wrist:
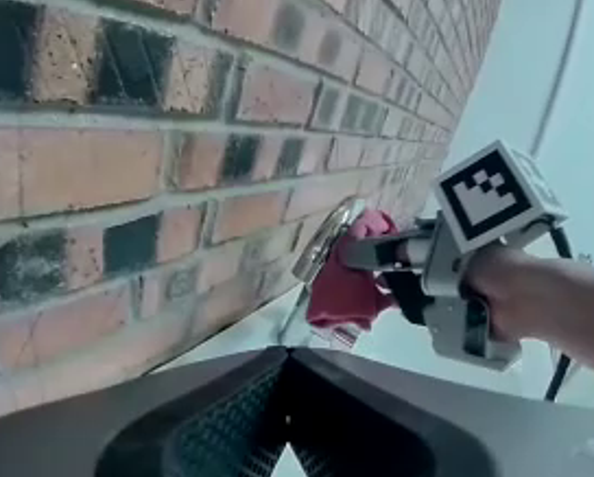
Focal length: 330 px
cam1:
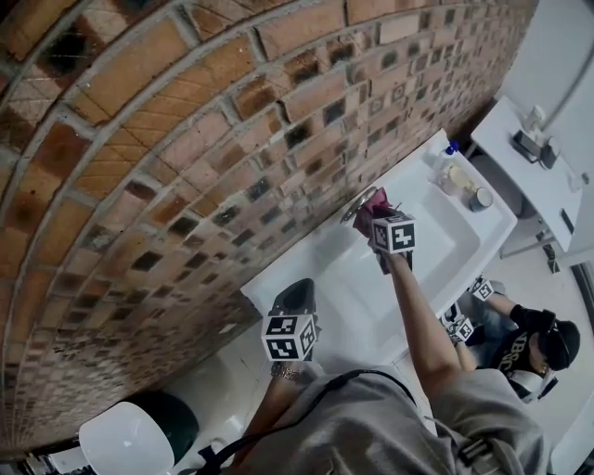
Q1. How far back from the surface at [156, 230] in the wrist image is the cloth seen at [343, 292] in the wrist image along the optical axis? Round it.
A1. 0.09m

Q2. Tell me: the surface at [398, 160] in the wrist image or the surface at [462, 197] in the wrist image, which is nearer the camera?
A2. The surface at [462, 197] in the wrist image

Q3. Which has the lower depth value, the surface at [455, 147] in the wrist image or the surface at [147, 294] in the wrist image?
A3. The surface at [147, 294] in the wrist image

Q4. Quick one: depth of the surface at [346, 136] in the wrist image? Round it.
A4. 0.43m

